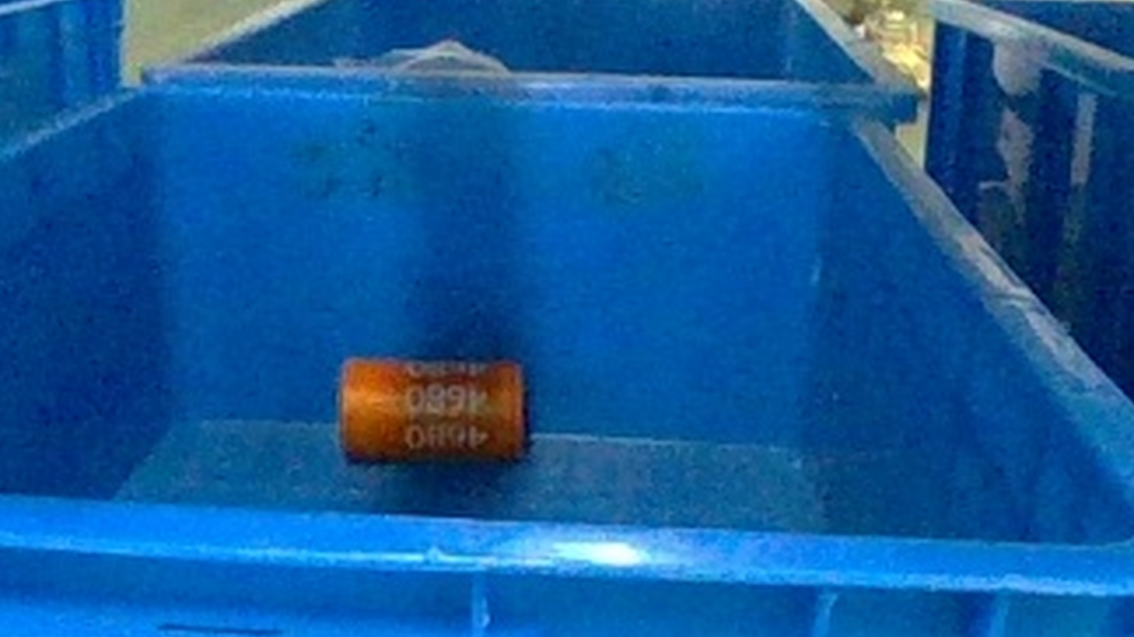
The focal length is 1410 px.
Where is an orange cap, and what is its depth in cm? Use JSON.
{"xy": [407, 411], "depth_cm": 59.6}
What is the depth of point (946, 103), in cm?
94.0
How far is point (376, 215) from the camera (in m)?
0.62
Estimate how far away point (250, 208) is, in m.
0.62
